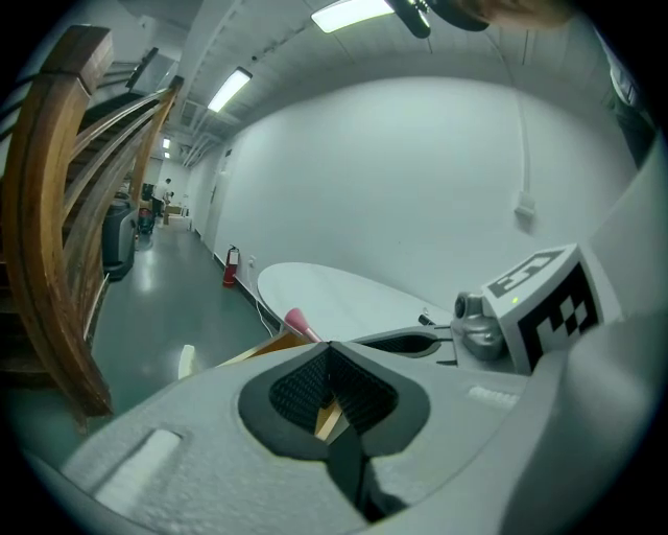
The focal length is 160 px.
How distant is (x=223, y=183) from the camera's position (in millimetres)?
2095

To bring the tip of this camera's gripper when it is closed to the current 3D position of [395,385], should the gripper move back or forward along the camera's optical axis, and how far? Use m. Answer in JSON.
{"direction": "back", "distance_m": 0.056}

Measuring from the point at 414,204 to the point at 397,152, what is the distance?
0.335m

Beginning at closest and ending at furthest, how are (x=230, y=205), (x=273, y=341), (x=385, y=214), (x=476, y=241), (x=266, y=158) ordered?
1. (x=273, y=341)
2. (x=476, y=241)
3. (x=385, y=214)
4. (x=266, y=158)
5. (x=230, y=205)

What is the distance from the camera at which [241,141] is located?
1.880 m

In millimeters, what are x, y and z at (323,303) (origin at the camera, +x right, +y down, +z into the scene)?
(-22, 89, 359)

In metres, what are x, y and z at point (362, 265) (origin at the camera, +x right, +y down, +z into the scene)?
(0.164, 0.004, 0.847)

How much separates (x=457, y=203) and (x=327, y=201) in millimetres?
739

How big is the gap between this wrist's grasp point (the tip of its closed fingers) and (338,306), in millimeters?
263

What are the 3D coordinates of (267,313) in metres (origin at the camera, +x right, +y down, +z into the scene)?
(-0.580, 0.438, 1.320)

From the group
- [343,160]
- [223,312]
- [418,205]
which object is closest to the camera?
[418,205]

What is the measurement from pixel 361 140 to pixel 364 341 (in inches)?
44.49

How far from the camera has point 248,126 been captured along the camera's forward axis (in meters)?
1.810

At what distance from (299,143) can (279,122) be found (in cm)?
65.3

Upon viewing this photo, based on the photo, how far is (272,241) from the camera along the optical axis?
127.9 centimetres

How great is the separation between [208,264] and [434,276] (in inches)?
102.64

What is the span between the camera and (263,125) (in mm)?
1548

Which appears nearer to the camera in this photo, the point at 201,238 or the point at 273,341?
the point at 273,341

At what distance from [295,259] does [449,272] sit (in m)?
0.943

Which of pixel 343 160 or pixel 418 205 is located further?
pixel 343 160

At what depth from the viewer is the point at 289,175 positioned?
3.914 ft

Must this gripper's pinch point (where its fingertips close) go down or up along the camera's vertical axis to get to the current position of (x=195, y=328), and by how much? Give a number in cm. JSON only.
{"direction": "down", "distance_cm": 44.1}

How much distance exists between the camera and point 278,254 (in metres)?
1.236

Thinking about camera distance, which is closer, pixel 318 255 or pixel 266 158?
pixel 318 255

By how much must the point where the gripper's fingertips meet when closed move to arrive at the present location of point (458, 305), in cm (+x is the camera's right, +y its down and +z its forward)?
(9.8, -1.9, 0.0)

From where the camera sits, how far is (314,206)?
1037 mm

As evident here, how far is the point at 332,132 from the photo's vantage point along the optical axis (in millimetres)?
968
